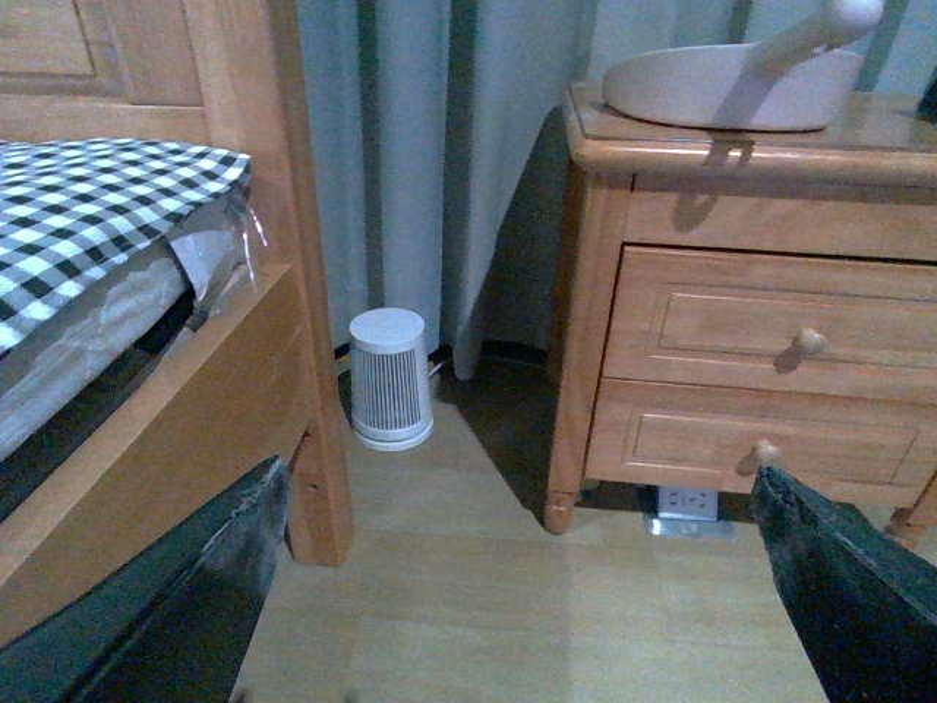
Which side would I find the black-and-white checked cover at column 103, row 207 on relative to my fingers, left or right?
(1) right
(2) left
2

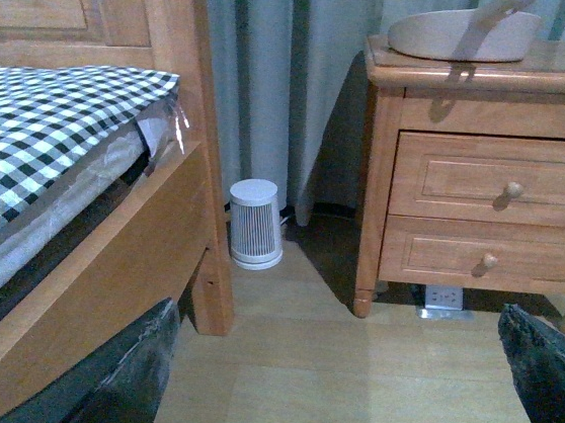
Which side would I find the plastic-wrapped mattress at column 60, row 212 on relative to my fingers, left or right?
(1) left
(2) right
1

